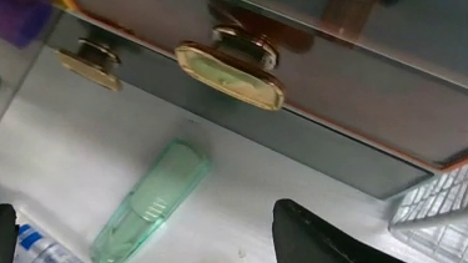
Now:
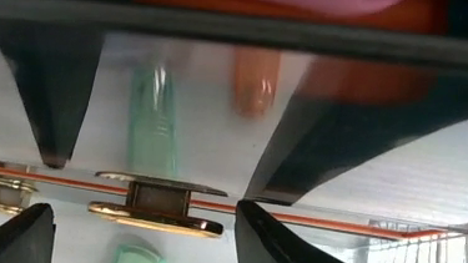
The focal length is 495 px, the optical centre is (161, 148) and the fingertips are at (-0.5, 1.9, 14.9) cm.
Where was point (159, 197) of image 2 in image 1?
[239, 55]
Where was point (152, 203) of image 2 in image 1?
[234, 56]
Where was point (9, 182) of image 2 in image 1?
[99, 45]
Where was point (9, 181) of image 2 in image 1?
[99, 44]
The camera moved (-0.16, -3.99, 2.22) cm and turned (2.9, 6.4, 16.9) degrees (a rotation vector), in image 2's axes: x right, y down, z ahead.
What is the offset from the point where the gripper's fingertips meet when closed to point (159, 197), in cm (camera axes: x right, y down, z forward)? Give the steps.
In image 1: (239, 55)
Lens distortion: small
Without the rotation = (239, 55) rotated by (-2.9, -6.4, -16.9) degrees = (157, 71)
Disparity in y = 71 - 197 = -126 px
Pixels from centre = 71 - 148 = -77 px
Depth = (focal length * move down - pixels from centre * move ahead) / disparity = (495 * (-3.99) - (-77) * 2.22) / (-126) = (-1975.05 - (-170.94)) / (-126) = -1804.11 / (-126) = 14.3 cm
Right of the camera = (x - centre x) * depth / focal length = (159 - 161) * 14.3 / 495 = -0.1 cm
Down from the camera = (y - centre y) * depth / focal length = (197 - 148) * 14.3 / 495 = 1.4 cm
Offset = (right, down, depth) - fingertips = (-0.1, 1.4, 14.3) - (-0.5, 1.9, 14.9) = (0.4, -0.5, -0.6) cm
Is that point where the fingertips would close? yes
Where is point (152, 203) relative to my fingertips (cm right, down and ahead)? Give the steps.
In image 1: (234, 56)
Lens distortion: small
Without the rotation = (234, 56) rotated by (-2.9, -6.4, -16.9) degrees = (153, 73)
Disparity in y = 73 - 203 = -130 px
Pixels from centre = 73 - 148 = -75 px
Depth = (focal length * move down - pixels from centre * move ahead) / disparity = (495 * (-3.99) - (-75) * 2.22) / (-130) = (-1975.05 - (-166.5)) / (-130) = -1808.55 / (-130) = 13.9 cm
Right of the camera = (x - centre x) * depth / focal length = (152 - 161) * 13.9 / 495 = -0.3 cm
Down from the camera = (y - centre y) * depth / focal length = (203 - 148) * 13.9 / 495 = 1.5 cm
Offset = (right, down, depth) - fingertips = (-0.3, 1.5, 13.9) - (-0.5, 1.9, 14.9) = (0.2, -0.4, -1.0) cm
Is that point where the fingertips would close? yes
